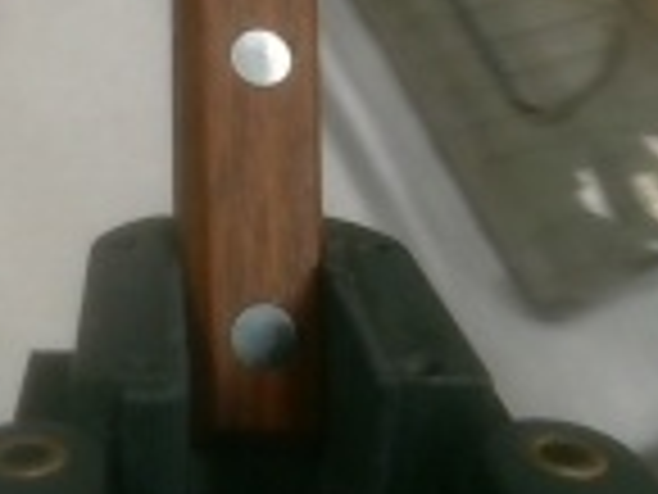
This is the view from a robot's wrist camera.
Measured in 3D, the distance from the point at (47, 296) to the point at (197, 278) is eleven centimetres.
Comparing the point at (20, 482) and the point at (197, 278), the smaller distance from the camera belongs to the point at (20, 482).
In camera coordinates, the point at (537, 482) has a depth of six centimetres.
The range from the camera to the point at (6, 228) is nineteen centimetres.
